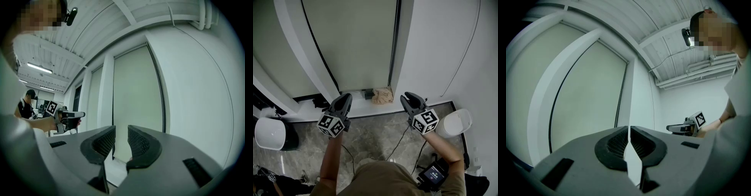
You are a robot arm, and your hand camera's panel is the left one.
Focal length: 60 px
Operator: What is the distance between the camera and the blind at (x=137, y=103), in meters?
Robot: 0.8
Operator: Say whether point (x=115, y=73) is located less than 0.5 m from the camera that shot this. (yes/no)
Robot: No.
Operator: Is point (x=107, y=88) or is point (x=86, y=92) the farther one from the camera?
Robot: point (x=86, y=92)
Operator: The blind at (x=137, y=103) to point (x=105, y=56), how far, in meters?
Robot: 1.4
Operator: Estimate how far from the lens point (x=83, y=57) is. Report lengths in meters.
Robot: 1.4
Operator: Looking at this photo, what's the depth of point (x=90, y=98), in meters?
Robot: 1.5
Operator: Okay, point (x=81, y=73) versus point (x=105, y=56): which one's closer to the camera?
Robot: point (x=105, y=56)
